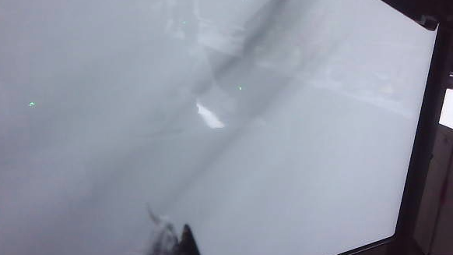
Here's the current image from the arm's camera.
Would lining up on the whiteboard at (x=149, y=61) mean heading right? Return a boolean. false
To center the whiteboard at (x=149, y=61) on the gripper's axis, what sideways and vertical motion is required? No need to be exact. 6 centimetres left, 8 centimetres down
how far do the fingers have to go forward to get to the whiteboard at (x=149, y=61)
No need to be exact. roughly 31 centimetres
